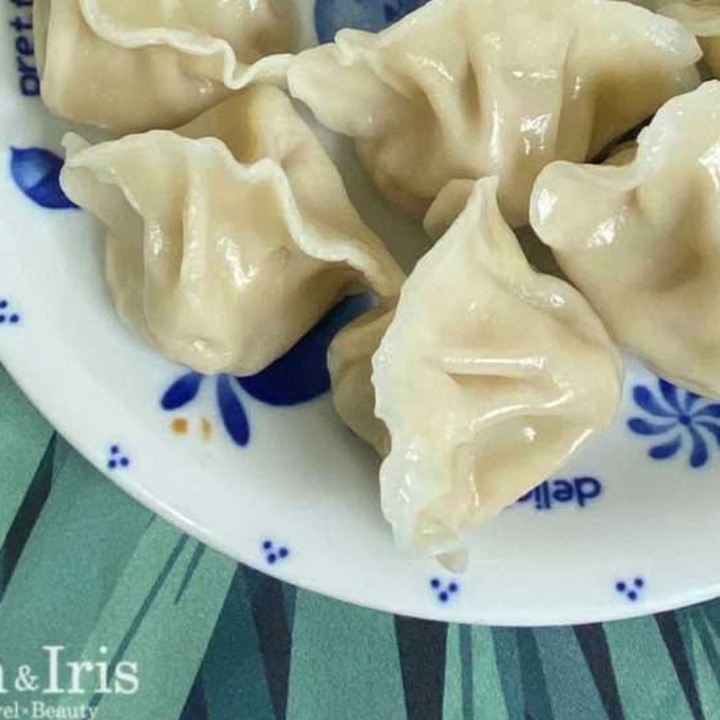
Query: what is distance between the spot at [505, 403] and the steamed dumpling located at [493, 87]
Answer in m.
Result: Best guess: 0.056 m.
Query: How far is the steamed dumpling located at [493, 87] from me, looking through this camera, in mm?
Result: It's about 340 mm away.
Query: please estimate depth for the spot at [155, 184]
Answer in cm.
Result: Somewhere near 33.6 cm.
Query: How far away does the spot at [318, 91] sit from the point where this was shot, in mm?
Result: Around 343 mm.
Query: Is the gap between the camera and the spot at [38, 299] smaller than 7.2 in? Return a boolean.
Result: false
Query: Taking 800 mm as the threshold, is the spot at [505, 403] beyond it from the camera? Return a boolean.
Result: false
